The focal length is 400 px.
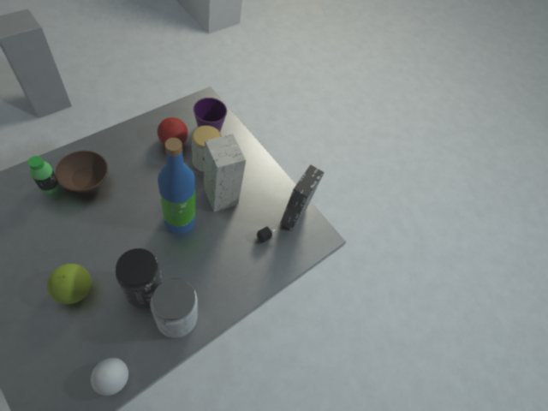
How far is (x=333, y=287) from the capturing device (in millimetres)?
1829

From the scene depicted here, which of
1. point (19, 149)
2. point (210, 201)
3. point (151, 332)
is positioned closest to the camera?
point (151, 332)

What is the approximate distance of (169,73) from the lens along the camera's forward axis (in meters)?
2.328

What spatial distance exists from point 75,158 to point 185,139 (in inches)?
10.88

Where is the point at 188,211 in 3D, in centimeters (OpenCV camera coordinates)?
(-19.2, 1.3, 89.0)

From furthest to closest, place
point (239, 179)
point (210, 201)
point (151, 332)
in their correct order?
point (210, 201) > point (239, 179) > point (151, 332)

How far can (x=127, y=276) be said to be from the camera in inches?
29.24

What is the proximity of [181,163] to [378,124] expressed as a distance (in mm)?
1873

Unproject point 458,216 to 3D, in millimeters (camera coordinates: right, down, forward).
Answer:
(1007, 58, 2157)

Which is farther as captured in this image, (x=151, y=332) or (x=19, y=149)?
(x=19, y=149)

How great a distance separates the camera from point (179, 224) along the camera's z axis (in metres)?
0.925

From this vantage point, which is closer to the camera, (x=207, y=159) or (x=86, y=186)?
(x=207, y=159)

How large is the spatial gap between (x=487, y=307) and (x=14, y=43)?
2.440 meters

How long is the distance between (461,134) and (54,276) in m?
2.418

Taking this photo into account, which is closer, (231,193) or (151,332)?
(151,332)

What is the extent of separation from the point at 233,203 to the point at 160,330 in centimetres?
35.3

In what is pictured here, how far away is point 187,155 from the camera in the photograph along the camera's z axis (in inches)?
42.72

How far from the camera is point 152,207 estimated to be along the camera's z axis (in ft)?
3.245

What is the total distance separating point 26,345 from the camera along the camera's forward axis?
0.792 meters

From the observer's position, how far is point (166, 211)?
88.5cm

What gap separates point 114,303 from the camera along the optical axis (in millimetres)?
860

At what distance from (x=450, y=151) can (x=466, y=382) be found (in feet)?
4.306

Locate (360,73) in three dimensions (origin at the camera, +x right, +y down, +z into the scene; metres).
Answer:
(0.569, -0.875, 2.613)
